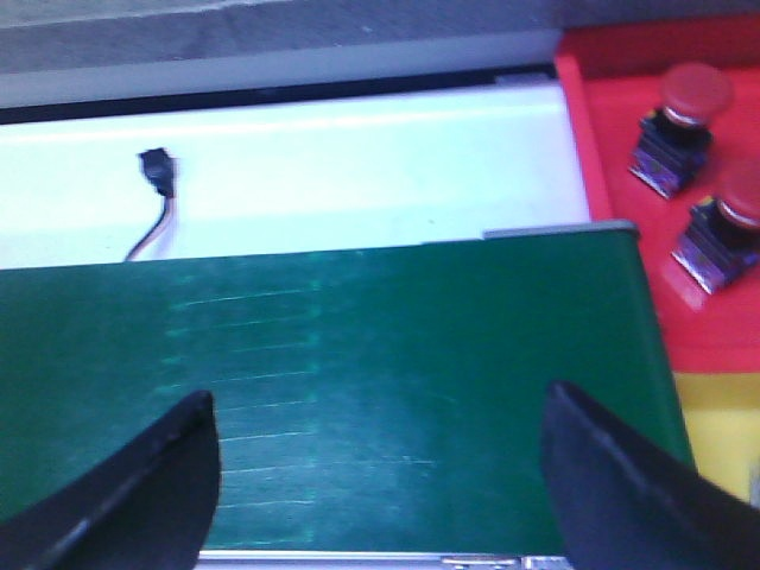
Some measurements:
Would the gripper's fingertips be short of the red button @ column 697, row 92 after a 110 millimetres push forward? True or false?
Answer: True
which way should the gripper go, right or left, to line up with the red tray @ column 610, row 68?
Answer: Right
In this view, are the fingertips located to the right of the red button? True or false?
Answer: False
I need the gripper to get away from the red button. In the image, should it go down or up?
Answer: Down
